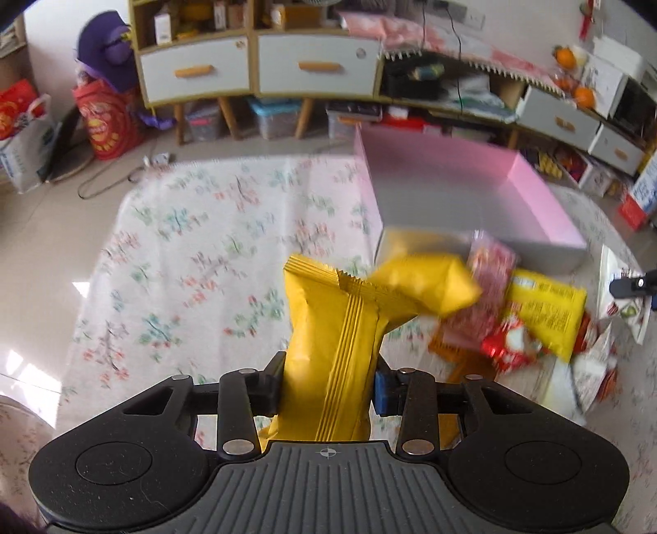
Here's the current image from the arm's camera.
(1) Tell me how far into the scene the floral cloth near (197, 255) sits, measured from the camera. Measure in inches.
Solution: ~10.5 in.
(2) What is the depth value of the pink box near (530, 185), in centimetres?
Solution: ~34.1 cm.
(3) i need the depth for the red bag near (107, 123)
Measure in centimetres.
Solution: ~79.9 cm.
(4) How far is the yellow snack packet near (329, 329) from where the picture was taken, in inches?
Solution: ~4.5 in.
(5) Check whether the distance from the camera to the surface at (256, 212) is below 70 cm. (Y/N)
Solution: Y.
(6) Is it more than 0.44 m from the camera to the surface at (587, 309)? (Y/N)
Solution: N.
